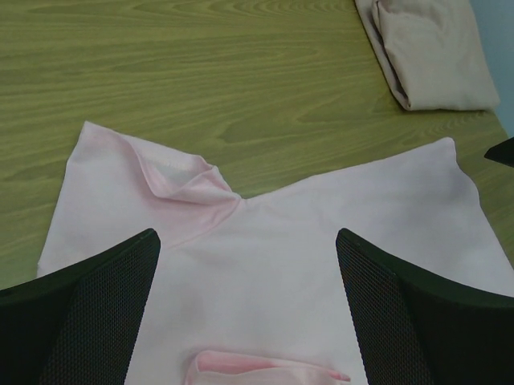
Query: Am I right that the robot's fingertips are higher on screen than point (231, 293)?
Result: yes
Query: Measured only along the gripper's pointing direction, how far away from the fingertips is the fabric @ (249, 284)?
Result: 4.6 centimetres
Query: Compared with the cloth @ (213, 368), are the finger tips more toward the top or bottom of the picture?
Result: top
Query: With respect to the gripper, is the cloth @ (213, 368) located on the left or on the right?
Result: left
